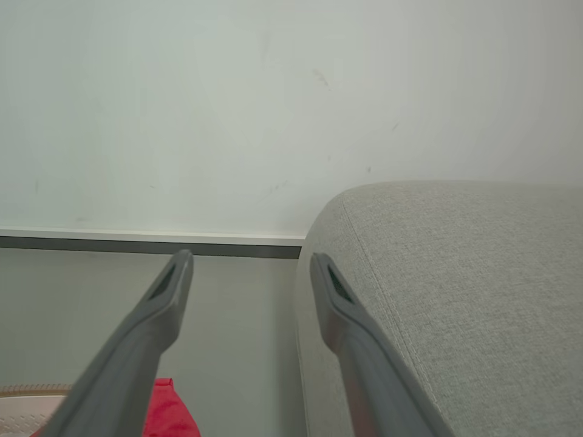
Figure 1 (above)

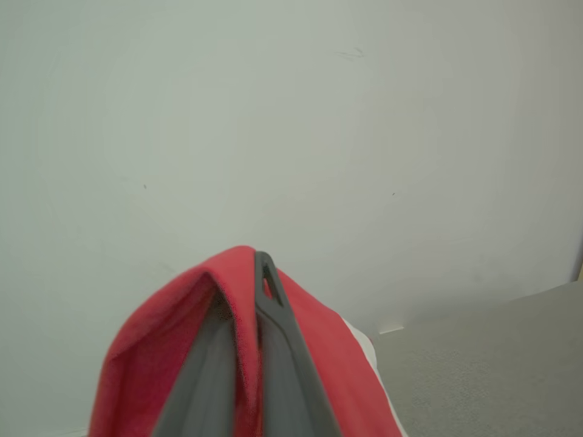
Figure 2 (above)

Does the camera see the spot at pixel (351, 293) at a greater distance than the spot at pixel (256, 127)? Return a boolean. True
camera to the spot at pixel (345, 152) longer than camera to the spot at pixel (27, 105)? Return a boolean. True
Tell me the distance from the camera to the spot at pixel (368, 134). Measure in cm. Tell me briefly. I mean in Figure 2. About 64.5 centimetres.
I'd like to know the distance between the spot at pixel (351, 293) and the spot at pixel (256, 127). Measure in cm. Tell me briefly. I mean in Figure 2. Around 43.6 centimetres, point to point.
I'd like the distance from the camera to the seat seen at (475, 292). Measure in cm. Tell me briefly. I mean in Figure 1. The camera is 24.0 centimetres from the seat seen at (475, 292).
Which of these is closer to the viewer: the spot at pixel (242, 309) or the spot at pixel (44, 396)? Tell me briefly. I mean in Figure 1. Should be the spot at pixel (44, 396).
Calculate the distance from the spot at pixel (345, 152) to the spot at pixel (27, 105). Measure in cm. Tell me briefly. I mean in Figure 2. Straight line: 57.6 centimetres.
